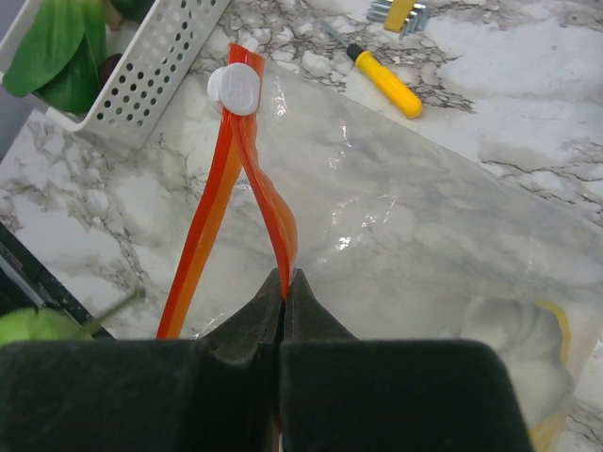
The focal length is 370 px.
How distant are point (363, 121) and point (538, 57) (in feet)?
0.509

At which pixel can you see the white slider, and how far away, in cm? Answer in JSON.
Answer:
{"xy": [234, 90], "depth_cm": 11.2}

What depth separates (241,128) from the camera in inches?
4.62

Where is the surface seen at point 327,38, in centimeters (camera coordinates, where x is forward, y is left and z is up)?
(38.7, -2.5, 20.0)

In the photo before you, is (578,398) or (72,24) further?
(72,24)

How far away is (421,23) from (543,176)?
183mm

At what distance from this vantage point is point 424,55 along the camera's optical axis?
0.346 metres

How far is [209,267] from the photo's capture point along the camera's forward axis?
1.246 feet

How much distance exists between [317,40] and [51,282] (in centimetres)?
43.0

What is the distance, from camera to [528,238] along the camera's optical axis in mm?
287

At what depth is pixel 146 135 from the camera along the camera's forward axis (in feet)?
1.451

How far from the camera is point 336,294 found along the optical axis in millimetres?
330

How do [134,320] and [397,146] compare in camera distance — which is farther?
[134,320]

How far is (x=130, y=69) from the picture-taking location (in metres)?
0.380

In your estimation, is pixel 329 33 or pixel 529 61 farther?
pixel 329 33

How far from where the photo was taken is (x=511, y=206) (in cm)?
29.5

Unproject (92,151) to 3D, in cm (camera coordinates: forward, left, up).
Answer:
(47.5, 27.4, 10.0)

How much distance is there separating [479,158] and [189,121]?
1.020 feet
